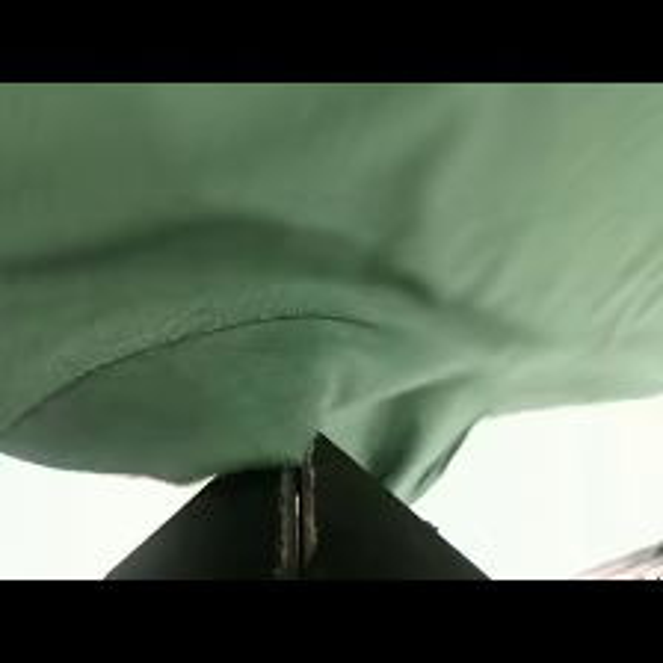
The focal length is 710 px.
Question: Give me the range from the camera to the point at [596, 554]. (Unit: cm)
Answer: Around 54.7 cm.

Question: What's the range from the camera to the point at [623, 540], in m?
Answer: Around 0.562 m.

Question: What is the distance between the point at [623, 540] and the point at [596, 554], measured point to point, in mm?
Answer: Around 32 mm.

